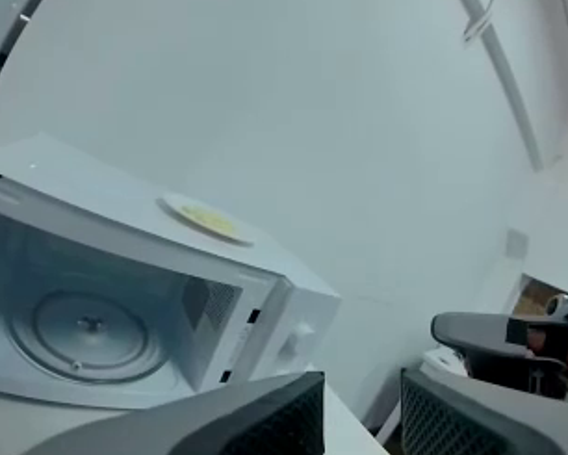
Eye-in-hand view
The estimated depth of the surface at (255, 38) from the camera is 60.2cm.
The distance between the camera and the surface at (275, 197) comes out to 75.6cm.
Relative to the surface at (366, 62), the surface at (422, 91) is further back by 11.0cm.
